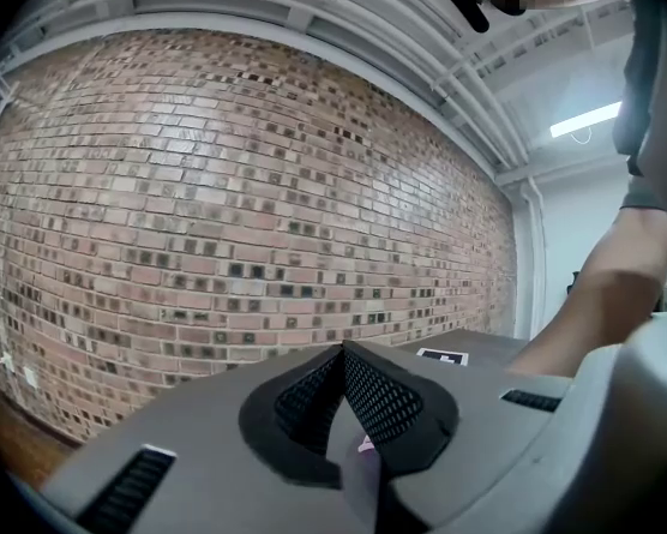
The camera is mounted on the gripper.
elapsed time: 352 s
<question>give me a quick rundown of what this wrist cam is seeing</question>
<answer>The camera looks across a grey surface toward a big brick wall, with black gripper fingers in the foreground. A person's bare arm reaches in from the right. Overhead there's a white ceiling with pipes and a lit light fixture.</answer>
<question>how far away is point <368, 369> from the camera in this shot
(in cm) Leave out the unit.</question>
<answer>8.5</answer>
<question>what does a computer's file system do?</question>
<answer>It organizes how files are stored, named and found on a storage device.</answer>
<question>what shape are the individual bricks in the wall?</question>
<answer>They're mostly rectangular.</answer>
<question>Guess how far the brick wall at <200, 184> is from the lens. (in cm) Leave out the unit.</question>
<answer>53.8</answer>
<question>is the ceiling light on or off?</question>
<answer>It's on.</answer>
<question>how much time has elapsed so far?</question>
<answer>352 s have elapsed.</answer>
